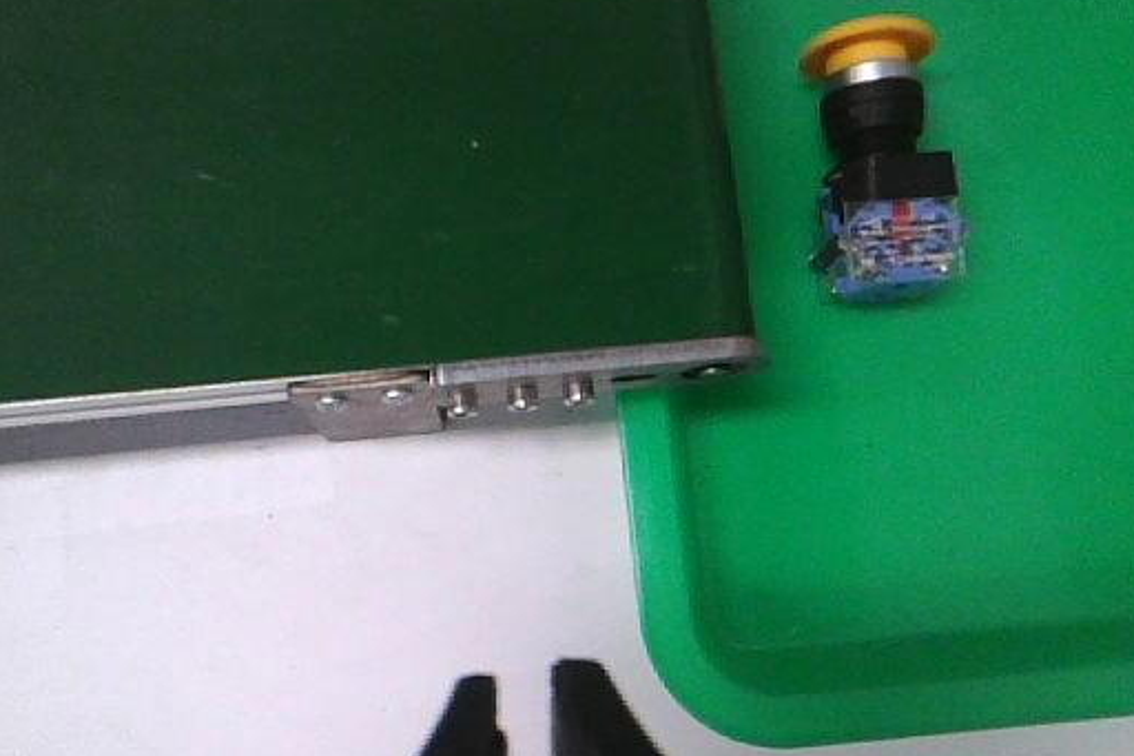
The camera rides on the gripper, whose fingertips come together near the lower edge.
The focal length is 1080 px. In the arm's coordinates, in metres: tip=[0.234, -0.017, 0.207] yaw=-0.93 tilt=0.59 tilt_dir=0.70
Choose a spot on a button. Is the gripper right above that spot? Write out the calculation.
Button: pixel (882, 160)
Where the gripper would land: (542, 752)
Offset right in the picture ~ 0.092 m
Offset up in the picture ~ 0.148 m
Picture right, in the arm's axes = (cos(yaw), sin(yaw)) = (cos(-0.93), sin(-0.93)) = (0.598, -0.802)
Picture up, in the arm's axes = (-sin(yaw), cos(yaw)) = (0.802, 0.598)
Move = offset right * picture right + offset up * picture up = 0.092 * (0.598, -0.802) + 0.148 * (0.802, 0.598) = (0.174, 0.015) m
New position = tip + move = (0.234, -0.017) + (0.174, 0.015) = (0.408, -0.002) m
Distance to move = sqrt(0.174**2 + 0.015**2) = 0.175 m
Lined up (within 0.02 m)? 0.175 >= 0.02, so no
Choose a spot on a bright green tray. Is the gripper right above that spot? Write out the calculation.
Bright green tray: pixel (1059, 526)
Where the gripper would land: (542, 752)
Offset right in the picture ~ 0.141 m
Offset up in the picture ~ 0.051 m
Picture right, in the arm's axes = (cos(yaw), sin(yaw)) = (cos(-0.93), sin(-0.93)) = (0.598, -0.802)
Picture up, in the arm's axes = (-sin(yaw), cos(yaw)) = (0.802, 0.598)
Move = offset right * picture right + offset up * picture up = 0.141 * (0.598, -0.802) + 0.051 * (0.802, 0.598) = (0.125, -0.083) m
New position = tip + move = (0.234, -0.017) + (0.125, -0.083) = (0.359, -0.100) m
Distance to move = sqrt(0.125**2 + (-0.083)**2) = 0.150 m
Lined up (within 0.02 m)? 0.150 >= 0.02, so no
